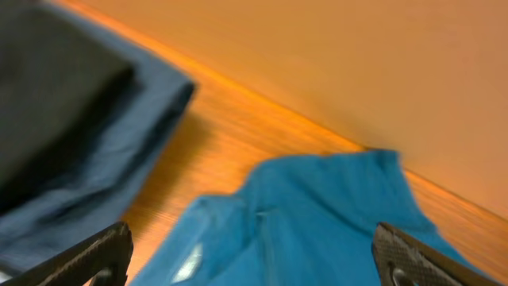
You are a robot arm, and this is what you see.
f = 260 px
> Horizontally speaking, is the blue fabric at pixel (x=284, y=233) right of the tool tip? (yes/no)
Yes.
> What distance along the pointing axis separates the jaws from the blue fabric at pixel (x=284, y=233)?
Roughly 0.19m.
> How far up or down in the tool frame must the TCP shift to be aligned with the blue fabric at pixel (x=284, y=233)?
Down: 0.19m.
